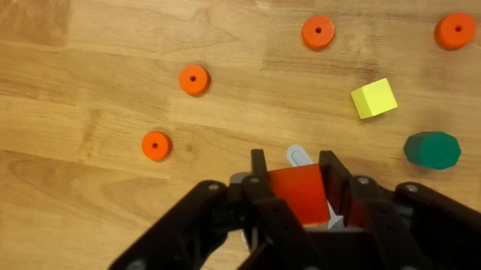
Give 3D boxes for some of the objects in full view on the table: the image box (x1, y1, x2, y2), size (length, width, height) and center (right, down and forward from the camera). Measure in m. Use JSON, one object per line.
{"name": "green octagonal block", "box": [404, 132, 461, 170], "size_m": [0.040, 0.037, 0.039], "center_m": [0.202, 0.015, 0.296]}
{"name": "yellow cube", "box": [351, 78, 398, 119], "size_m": [0.035, 0.034, 0.029], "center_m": [0.146, -0.039, 0.308]}

